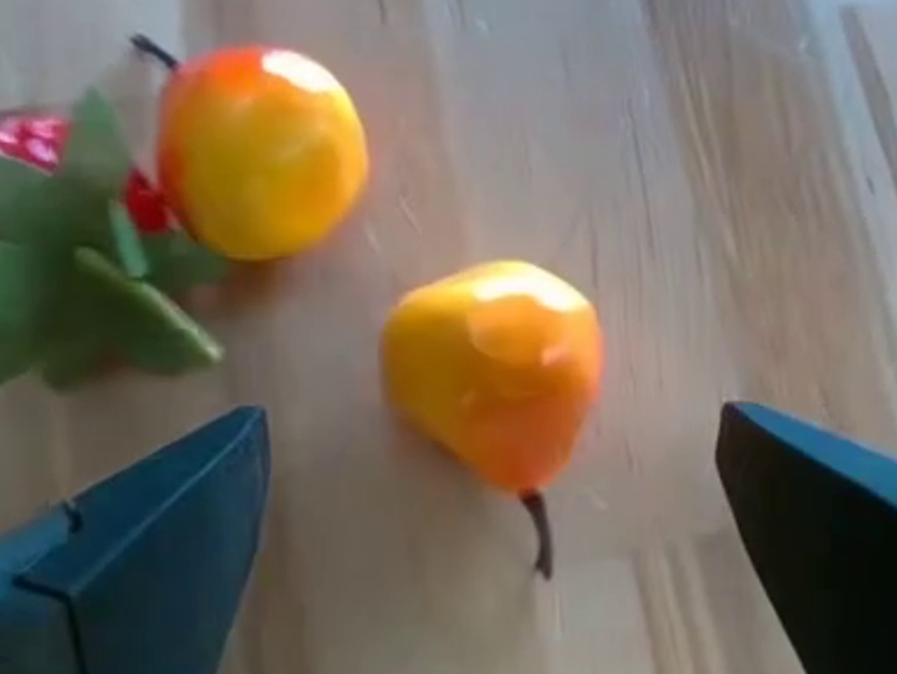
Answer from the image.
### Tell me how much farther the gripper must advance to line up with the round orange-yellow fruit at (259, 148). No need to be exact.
Approx. 1cm

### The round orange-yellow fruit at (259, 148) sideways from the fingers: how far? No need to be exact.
Left: 4cm

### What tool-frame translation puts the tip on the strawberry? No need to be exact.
Left: 6cm; up: 3cm; back: 0cm

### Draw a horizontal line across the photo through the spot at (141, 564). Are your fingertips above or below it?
Above

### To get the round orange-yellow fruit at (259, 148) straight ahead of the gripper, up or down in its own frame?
Up

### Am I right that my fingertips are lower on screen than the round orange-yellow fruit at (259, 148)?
Yes

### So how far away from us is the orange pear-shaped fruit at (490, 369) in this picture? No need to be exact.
Approx. 10cm

